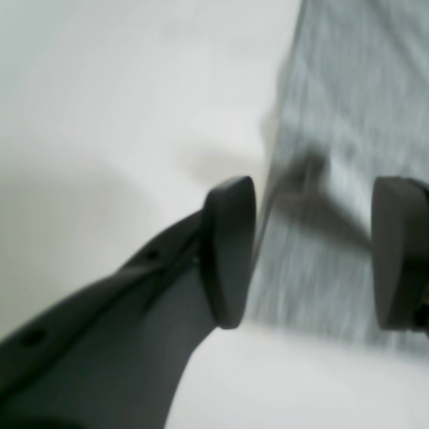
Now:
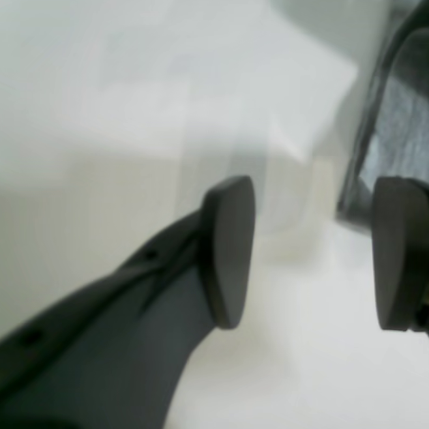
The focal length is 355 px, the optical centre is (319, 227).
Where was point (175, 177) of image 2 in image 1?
hidden
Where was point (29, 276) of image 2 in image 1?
hidden
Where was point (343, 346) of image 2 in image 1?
[253, 416]
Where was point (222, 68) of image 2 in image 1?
[155, 213]
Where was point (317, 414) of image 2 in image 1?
out of view
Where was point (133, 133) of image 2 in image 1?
[88, 270]
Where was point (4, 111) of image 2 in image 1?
out of view
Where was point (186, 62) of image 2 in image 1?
[128, 211]
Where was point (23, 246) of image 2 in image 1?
hidden
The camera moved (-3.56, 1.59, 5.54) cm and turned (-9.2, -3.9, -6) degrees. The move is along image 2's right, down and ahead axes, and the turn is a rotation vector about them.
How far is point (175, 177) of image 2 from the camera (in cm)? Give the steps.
In image 1: hidden, so can't triangulate
Depth ~ 13.2 cm
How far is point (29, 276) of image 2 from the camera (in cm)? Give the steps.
In image 1: hidden, so can't triangulate
Depth ~ 11.9 cm
